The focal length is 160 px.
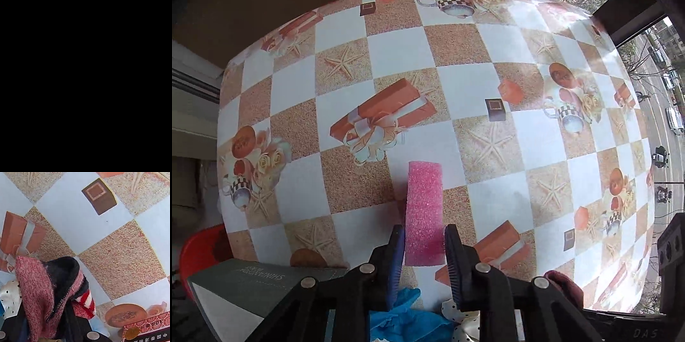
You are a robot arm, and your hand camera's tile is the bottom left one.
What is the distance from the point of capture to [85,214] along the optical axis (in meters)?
0.137

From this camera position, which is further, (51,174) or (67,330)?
(51,174)

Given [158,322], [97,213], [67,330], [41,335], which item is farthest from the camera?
[158,322]

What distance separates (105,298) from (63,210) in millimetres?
101

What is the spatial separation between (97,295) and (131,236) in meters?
0.077

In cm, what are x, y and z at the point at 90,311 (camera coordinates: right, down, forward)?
(0.6, 4.2, 12.1)

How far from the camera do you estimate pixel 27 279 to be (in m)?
0.100

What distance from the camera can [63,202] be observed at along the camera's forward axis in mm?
136

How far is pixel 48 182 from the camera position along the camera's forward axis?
130 millimetres

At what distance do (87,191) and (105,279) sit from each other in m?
0.086

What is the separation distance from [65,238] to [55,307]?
72 millimetres

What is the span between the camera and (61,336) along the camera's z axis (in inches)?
4.42

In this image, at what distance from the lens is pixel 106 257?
0.498 ft

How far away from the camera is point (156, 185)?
0.356 ft

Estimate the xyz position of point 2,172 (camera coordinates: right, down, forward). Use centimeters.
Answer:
(-7.7, -8.7, 13.3)

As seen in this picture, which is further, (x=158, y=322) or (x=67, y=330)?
(x=158, y=322)

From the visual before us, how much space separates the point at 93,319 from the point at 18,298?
98 millimetres

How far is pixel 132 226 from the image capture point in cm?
13.1

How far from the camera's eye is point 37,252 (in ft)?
0.562

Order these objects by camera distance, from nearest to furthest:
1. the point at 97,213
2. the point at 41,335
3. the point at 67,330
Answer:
the point at 67,330 → the point at 41,335 → the point at 97,213

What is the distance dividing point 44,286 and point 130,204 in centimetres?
9.0

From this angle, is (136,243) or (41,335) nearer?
(41,335)

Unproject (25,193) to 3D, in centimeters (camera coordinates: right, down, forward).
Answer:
(-5.5, -6.1, 14.0)
